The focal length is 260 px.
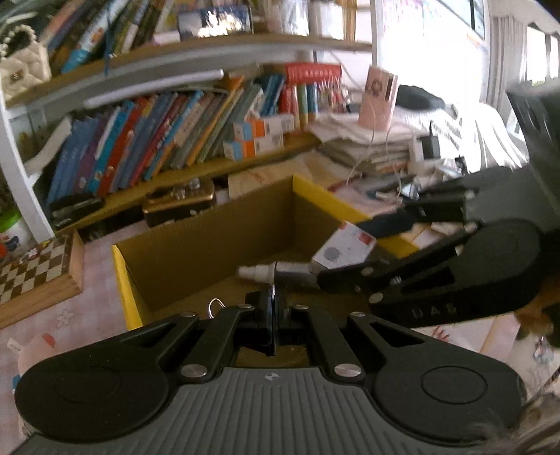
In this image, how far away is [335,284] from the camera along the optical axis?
6.38 inches

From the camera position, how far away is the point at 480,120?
4.836ft

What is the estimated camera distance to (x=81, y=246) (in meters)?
0.410

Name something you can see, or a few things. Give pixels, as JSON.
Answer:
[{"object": "keyring", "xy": [215, 306]}]

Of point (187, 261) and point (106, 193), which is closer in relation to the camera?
point (187, 261)

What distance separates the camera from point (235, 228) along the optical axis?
1.042 feet

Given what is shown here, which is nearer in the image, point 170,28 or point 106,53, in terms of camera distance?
point 106,53

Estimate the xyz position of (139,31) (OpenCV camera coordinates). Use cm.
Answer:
(-26.8, -41.0, 36.3)

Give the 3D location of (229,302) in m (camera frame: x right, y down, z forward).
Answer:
(-0.051, 0.089, 0.320)

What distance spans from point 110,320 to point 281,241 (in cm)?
27.2

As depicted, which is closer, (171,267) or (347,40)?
(171,267)

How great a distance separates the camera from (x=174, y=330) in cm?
7.9

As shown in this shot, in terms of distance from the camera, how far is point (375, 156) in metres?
0.537

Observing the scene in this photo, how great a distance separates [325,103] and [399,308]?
2.224ft

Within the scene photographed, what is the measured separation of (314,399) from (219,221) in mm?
265

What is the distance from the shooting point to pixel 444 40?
1.165m

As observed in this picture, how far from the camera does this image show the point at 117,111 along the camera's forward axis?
1.411ft

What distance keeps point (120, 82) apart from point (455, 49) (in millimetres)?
2275
